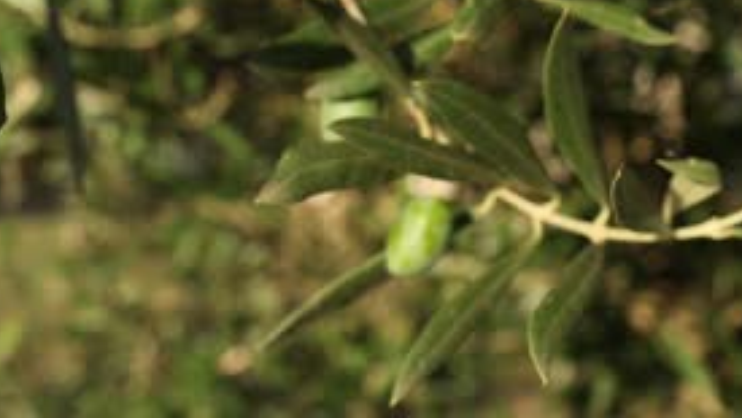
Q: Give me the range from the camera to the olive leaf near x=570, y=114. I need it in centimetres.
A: Its depth is about 36.6 cm.
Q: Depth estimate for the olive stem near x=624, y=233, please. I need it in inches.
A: It's about 14.2 in away.
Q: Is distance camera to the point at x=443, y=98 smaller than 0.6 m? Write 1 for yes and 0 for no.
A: 1
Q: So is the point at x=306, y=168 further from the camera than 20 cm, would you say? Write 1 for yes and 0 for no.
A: 1
